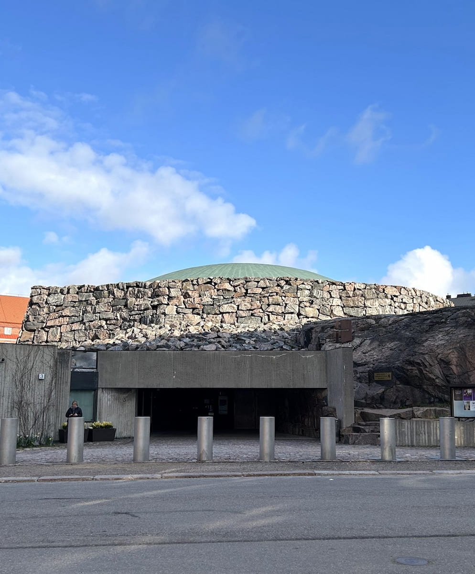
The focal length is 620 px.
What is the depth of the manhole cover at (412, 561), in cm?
502.7
